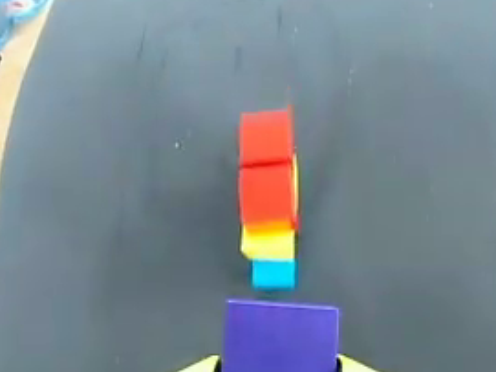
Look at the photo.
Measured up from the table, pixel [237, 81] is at 0.0in.
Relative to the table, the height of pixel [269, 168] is 4.6in.
